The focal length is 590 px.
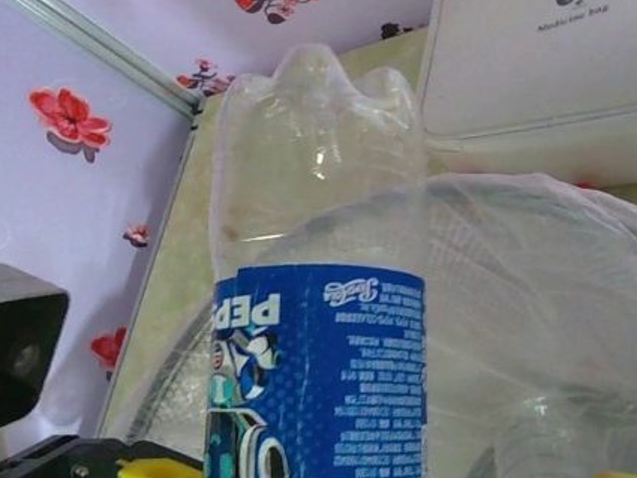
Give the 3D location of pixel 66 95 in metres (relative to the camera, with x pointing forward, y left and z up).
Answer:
(0.860, 0.353, 0.201)

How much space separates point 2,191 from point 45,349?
2.291 feet

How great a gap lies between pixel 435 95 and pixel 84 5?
57.4 centimetres

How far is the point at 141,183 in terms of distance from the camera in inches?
36.90

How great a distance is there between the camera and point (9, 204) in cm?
79.9

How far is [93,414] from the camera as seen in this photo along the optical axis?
0.860m

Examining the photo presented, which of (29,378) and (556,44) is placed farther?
(556,44)

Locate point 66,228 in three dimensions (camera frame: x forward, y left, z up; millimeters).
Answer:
(851, 354, 13)

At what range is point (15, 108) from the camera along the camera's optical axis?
2.659ft

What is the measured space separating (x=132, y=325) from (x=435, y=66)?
0.564 meters

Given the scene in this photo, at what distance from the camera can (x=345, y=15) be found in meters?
0.711

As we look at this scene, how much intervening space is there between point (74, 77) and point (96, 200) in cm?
17.5

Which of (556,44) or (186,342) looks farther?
(556,44)

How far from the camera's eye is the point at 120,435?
25.8cm

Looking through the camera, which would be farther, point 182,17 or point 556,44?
point 182,17

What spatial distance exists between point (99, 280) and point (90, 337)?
0.276ft

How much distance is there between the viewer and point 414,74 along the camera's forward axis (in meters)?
0.645

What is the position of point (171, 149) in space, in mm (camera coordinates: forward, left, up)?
(980, 237, 145)

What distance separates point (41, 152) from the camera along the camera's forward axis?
0.831m

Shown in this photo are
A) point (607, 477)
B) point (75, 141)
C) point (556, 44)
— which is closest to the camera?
point (607, 477)

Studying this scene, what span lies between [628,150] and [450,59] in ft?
0.543

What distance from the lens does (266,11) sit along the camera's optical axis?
2.444ft

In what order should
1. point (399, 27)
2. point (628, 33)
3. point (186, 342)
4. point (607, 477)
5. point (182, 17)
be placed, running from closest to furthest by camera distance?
1. point (607, 477)
2. point (186, 342)
3. point (628, 33)
4. point (399, 27)
5. point (182, 17)
